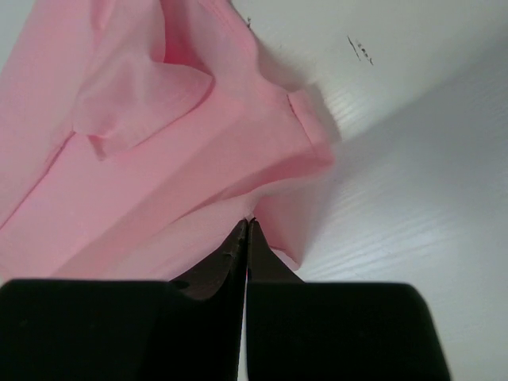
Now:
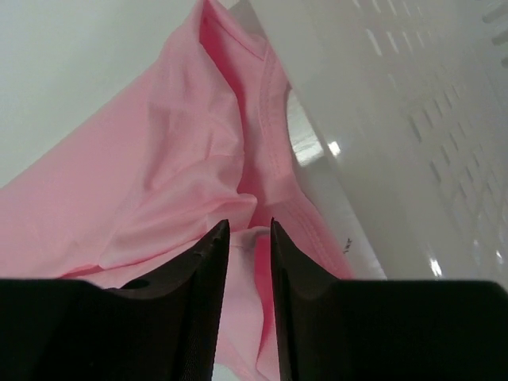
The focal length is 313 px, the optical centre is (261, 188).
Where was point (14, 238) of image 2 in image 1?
[6, 143]
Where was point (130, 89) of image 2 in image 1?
out of view
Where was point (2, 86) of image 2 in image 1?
out of view
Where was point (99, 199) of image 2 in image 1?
[63, 65]
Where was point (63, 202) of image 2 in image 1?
[37, 85]
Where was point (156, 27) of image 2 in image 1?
out of view
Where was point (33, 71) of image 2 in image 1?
out of view
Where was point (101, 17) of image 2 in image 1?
out of view
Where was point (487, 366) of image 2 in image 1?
on the gripper
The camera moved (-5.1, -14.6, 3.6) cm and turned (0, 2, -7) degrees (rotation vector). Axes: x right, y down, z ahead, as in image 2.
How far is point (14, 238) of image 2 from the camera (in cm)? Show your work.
In image 1: (6, 143)
Lens distortion: small
With the camera's turn undone = (6, 143) rotated by (0, -2, 7) degrees = (-5, 109)
Disparity in y = 109 - 238 = -129 px
Pixels from centre = 109 - 188 = -79 px
Depth = (focal length × move down - pixels from centre × move ahead) / disparity = (313 × (-14.6) - (-79) × 3.6) / (-129) = (-4569.8 - (-284.4)) / (-129) = -4285.4 / (-129) = 33.2 cm
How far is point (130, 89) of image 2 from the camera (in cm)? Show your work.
In image 1: out of view, so can't triangulate
Depth ≈ 20.7 cm
